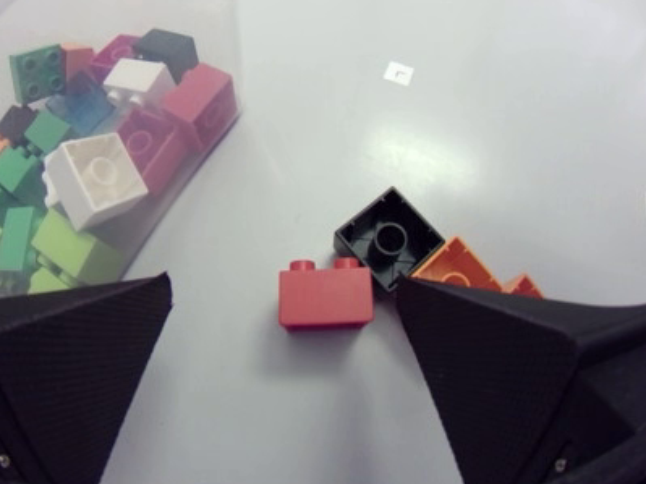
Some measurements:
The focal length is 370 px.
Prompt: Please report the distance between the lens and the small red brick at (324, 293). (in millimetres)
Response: 120 mm

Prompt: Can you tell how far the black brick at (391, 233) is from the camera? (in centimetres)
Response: 13.7 cm

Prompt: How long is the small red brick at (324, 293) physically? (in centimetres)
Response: 3.1 cm

